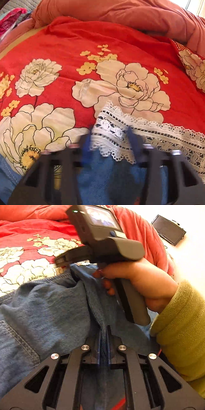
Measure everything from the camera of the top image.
Comparing the spot at <139, 151> with the bed near <68, 41>, the object at greater depth is the bed near <68, 41>.
The spot at <137, 58> appears at a camera distance of 211 millimeters.
The estimated depth of the spot at <91, 90> from the camera is 147 millimeters.
In camera coordinates, the spot at <72, 85> has a depth of 150 millimeters.
The estimated depth of the spot at <73, 151> from the camera is 70 millimeters.
